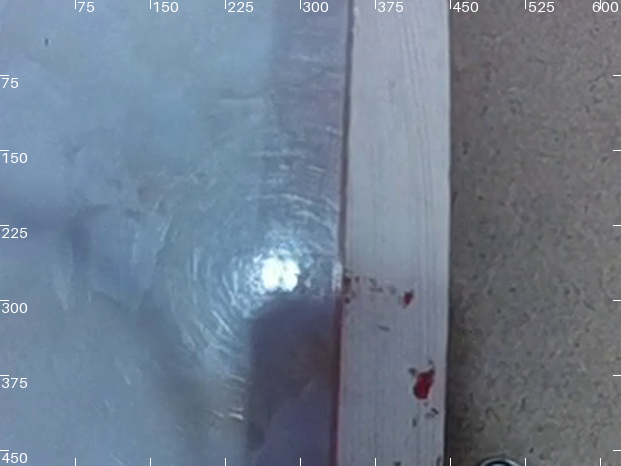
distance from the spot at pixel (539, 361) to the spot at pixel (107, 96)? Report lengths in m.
0.089
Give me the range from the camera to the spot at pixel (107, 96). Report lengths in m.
0.118
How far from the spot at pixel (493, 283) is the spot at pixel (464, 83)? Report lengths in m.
0.034
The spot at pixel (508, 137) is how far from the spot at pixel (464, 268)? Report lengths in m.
0.023
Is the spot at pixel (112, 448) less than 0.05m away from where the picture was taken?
no
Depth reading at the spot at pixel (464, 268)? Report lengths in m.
0.103
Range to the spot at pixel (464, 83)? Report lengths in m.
0.108
